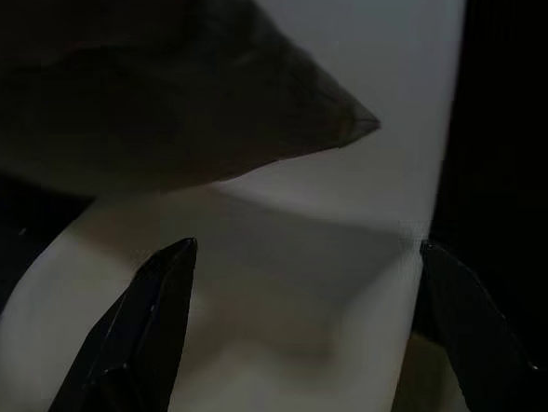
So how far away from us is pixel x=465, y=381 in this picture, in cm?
Around 8.9 cm.

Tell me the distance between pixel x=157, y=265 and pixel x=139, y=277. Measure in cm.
I get 0.6 cm.

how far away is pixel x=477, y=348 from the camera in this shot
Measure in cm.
8.3 cm, roughly.

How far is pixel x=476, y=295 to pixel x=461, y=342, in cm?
My estimate is 1.4 cm.

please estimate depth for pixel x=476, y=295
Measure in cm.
Pixel x=476, y=295 sits about 8.4 cm away.

